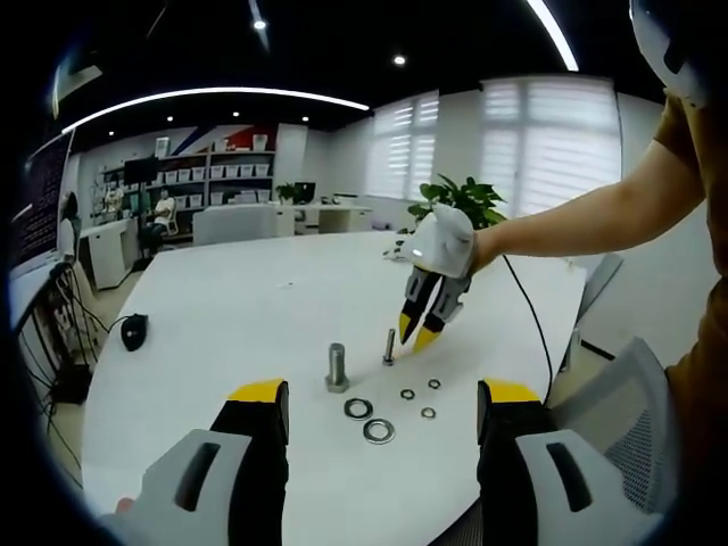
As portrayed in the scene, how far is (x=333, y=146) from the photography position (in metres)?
4.743

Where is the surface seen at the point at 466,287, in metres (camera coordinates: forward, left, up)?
(0.287, -0.113, -0.010)

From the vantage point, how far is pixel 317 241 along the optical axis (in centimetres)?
106.8

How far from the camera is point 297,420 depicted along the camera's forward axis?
0.760 feet

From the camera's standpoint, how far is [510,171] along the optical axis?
200.8cm

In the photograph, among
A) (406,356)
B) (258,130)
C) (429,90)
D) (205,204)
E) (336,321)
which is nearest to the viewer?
(406,356)

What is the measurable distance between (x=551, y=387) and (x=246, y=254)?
971 mm

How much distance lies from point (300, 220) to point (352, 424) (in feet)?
9.555

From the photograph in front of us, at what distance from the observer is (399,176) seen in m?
3.336

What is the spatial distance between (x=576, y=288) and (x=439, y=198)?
2.568 ft

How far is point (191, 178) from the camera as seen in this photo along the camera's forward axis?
9.557 ft

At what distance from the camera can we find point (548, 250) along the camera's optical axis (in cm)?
25.3

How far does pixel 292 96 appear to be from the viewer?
3220 mm

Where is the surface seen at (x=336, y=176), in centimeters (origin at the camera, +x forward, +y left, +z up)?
(474.3, 86.5, 218.2)

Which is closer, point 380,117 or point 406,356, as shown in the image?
point 406,356

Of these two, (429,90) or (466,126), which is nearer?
(466,126)

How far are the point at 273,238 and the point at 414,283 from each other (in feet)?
3.099

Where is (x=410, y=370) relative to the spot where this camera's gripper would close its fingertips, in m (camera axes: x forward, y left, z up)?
(0.224, -0.046, -0.078)

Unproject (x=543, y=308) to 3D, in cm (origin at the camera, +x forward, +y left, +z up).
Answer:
(59.2, -49.8, -8.8)

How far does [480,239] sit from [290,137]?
16.486 ft

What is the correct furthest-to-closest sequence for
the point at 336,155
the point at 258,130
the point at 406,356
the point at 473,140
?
1. the point at 336,155
2. the point at 258,130
3. the point at 473,140
4. the point at 406,356

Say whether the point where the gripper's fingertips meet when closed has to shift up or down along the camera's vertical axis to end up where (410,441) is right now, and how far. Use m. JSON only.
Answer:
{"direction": "down", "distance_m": 0.122}

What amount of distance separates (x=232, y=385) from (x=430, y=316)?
284 mm

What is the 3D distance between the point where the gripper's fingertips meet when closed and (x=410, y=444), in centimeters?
16.3

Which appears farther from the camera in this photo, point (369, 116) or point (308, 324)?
point (369, 116)

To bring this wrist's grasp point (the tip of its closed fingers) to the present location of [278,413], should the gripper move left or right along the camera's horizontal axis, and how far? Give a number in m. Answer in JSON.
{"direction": "left", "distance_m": 0.042}

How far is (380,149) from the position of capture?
3.593 meters
